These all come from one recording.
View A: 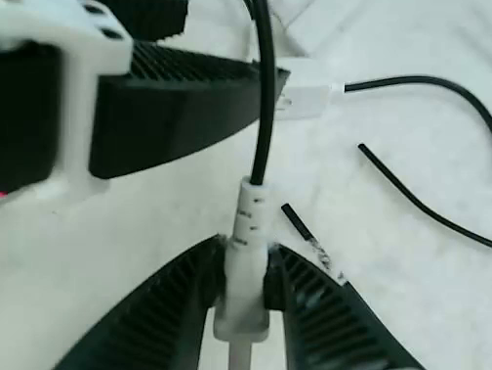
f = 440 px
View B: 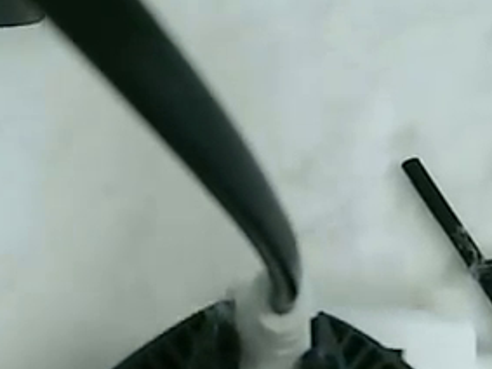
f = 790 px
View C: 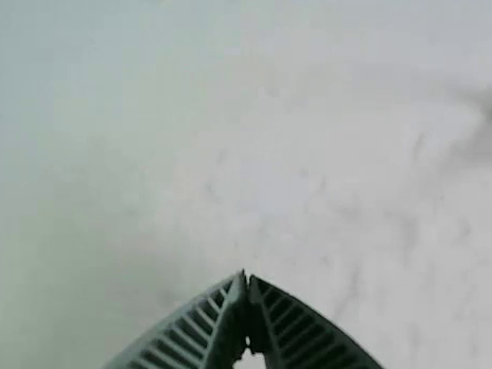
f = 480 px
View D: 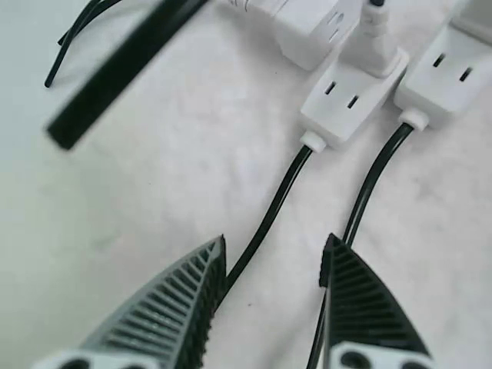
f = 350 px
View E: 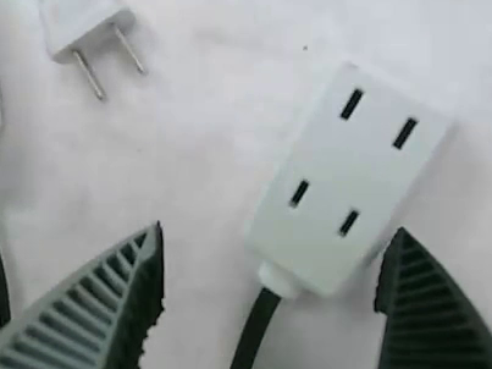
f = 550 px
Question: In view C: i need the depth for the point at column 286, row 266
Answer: Estimated at 19.6 cm.

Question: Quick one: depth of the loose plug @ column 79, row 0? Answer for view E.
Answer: Looks like 14.0 cm.

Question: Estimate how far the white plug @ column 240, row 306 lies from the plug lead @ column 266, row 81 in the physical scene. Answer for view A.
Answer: Best guess: 6.2 cm.

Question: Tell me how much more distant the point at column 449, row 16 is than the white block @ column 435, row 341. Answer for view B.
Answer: 6.5 cm farther.

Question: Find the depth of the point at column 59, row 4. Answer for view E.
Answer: Its depth is about 14.1 cm.

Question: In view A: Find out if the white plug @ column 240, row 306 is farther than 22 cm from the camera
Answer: No.

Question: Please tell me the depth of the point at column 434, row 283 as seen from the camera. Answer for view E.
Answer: About 11.2 cm from the camera.

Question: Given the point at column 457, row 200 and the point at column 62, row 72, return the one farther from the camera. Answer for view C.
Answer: It would be the point at column 62, row 72.

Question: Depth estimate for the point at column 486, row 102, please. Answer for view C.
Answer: The camera is 21.6 cm from the point at column 486, row 102.

